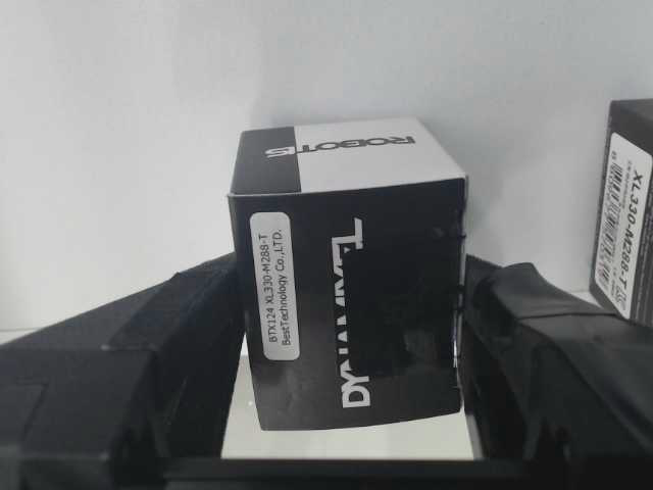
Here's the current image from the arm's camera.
Need the closer of the box at (347, 287) and the spot at pixel (636, 26) to the camera.
the box at (347, 287)
Estimate how far from the lens the spot at pixel (567, 237) is. Use cm.
approx. 19.7 centimetres
camera to the spot at pixel (104, 41) distance pls
Use cm.
approx. 17.1 centimetres
What's the distance from my viewpoint to the spot at pixel (583, 159) (cm)?
approx. 18.7 centimetres
Camera distance of the spot at pixel (620, 107) (cm)?
approx. 17.4 centimetres
Find the depth of the spot at pixel (566, 32). Use cm.
approx. 17.1 centimetres
camera to the spot at pixel (634, 116) distance pls
Use cm.
approx. 16.8 centimetres
